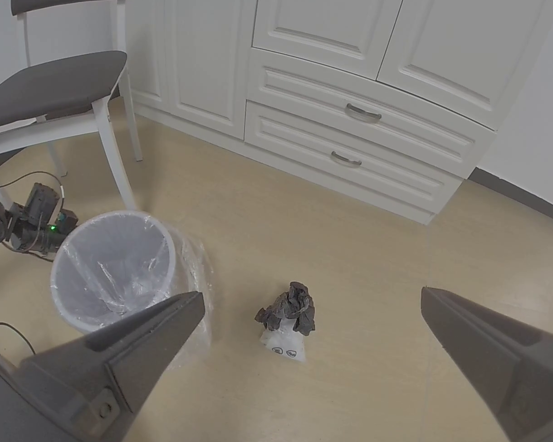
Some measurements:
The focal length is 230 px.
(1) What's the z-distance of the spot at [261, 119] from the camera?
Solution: 31.3 in
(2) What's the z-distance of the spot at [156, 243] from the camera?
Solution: 16.6 in
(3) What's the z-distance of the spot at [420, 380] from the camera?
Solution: 18.9 in
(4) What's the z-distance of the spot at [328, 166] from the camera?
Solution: 32.2 in
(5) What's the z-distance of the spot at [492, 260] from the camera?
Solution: 28.8 in
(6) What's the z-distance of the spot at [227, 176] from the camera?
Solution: 34.9 in
